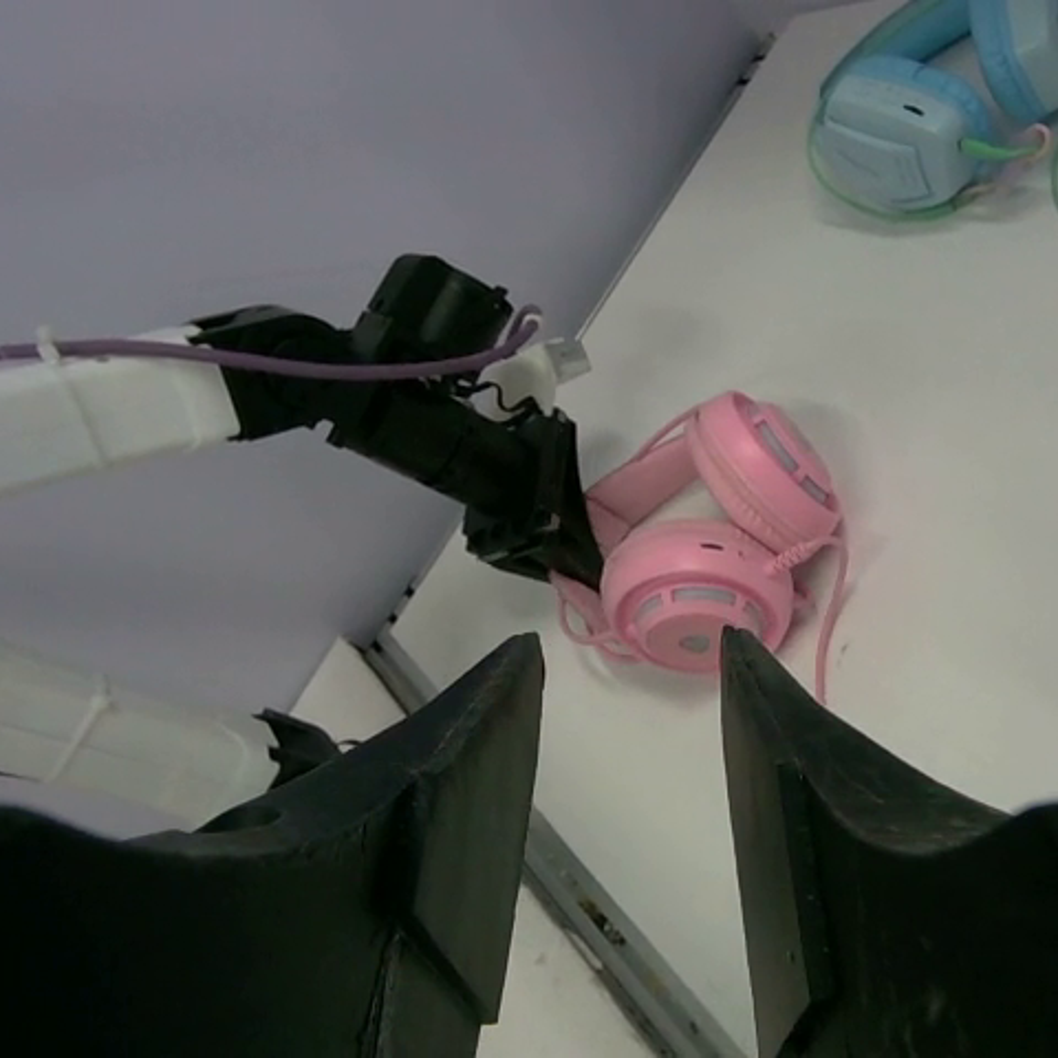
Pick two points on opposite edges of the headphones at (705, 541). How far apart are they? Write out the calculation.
True size ≈ 16.2 cm
Endpoints: (680, 671), (736, 392)
Size in pixels = √((736 - 680)² + (671 - 392)²) = 285 px
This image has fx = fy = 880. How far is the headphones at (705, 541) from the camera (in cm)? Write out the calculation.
Distance from the camera = focal length × true size / size in pixels = 880 × 16.2 / 285 = 50.0 cm
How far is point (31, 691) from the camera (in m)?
0.439
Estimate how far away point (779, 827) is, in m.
0.076
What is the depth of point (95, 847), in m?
0.038
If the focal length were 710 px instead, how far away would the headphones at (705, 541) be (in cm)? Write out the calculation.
Distance from the camera = focal length × true size / size in pixels = 710 × 16.2 / 285 = 40.4 cm
